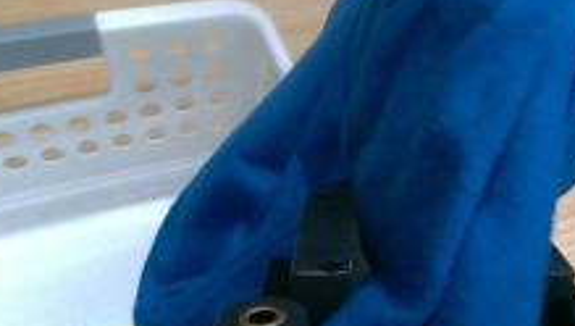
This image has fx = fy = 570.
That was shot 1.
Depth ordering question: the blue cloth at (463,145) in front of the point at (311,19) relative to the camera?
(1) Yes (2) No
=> (1) Yes
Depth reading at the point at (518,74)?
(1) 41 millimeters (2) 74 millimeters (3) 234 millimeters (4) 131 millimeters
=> (2) 74 millimeters
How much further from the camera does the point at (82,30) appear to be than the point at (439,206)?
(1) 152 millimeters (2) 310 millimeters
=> (1) 152 millimeters
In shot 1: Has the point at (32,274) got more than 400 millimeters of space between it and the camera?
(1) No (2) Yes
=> (1) No
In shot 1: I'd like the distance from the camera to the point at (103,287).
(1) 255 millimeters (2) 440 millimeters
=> (1) 255 millimeters
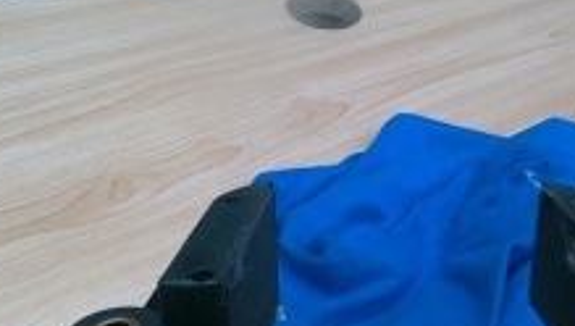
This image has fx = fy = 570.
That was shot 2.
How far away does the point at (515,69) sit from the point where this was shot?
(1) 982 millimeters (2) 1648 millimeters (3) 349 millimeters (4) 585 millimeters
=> (3) 349 millimeters
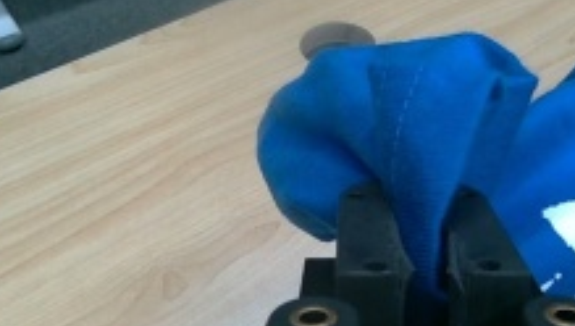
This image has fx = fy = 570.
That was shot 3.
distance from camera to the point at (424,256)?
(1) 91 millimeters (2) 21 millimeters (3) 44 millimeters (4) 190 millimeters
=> (1) 91 millimeters
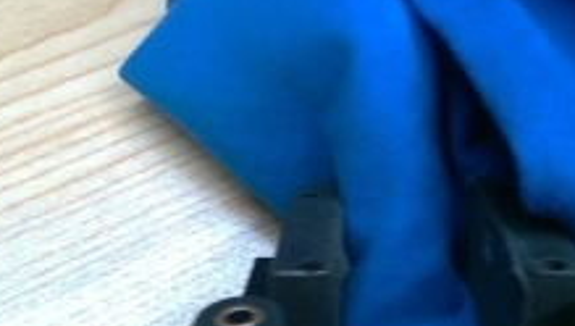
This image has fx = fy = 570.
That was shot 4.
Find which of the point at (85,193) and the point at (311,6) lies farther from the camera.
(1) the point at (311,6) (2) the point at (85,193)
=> (2) the point at (85,193)
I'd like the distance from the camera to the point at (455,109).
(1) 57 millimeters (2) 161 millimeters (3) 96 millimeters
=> (3) 96 millimeters
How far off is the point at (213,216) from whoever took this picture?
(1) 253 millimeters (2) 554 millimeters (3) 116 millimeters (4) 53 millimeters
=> (3) 116 millimeters
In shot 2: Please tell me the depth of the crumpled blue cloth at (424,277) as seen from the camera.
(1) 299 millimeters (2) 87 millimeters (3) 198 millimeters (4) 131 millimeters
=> (3) 198 millimeters
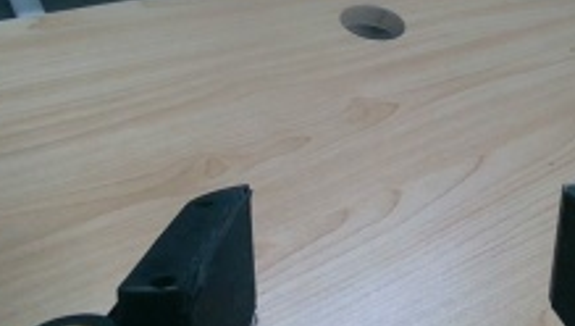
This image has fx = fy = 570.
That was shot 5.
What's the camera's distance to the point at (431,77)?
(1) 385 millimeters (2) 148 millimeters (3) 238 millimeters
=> (1) 385 millimeters
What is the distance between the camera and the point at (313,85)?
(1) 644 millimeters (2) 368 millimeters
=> (2) 368 millimeters
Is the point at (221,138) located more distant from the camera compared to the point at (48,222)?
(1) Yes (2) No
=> (1) Yes
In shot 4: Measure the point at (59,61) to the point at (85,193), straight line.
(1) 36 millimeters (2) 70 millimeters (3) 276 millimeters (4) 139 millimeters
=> (1) 36 millimeters
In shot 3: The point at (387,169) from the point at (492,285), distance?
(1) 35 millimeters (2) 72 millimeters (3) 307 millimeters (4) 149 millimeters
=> (1) 35 millimeters
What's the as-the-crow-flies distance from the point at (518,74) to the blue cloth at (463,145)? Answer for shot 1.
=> 12 millimeters
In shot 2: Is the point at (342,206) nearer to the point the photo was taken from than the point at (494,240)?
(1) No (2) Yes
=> (1) No
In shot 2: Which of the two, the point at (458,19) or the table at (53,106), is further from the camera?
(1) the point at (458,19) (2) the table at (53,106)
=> (1) the point at (458,19)
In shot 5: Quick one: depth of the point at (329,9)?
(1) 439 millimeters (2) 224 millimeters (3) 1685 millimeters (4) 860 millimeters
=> (1) 439 millimeters
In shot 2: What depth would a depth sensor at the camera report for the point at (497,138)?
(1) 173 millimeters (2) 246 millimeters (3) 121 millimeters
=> (2) 246 millimeters
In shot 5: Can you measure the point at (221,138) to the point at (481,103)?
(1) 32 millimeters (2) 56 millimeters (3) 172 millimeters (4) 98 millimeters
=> (3) 172 millimeters
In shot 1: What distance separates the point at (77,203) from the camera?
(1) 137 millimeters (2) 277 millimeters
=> (2) 277 millimeters
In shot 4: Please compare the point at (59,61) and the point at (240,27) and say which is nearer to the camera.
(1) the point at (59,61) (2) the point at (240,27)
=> (2) the point at (240,27)
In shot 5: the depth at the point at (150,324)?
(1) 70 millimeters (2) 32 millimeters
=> (1) 70 millimeters
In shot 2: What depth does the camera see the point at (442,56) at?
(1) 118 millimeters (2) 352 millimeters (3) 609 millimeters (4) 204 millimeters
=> (2) 352 millimeters
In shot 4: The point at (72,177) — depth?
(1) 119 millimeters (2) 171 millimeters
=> (1) 119 millimeters
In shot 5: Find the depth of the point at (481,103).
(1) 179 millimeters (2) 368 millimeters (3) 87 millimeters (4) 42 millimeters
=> (2) 368 millimeters
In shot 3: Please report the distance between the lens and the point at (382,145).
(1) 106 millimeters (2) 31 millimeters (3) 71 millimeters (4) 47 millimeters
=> (1) 106 millimeters
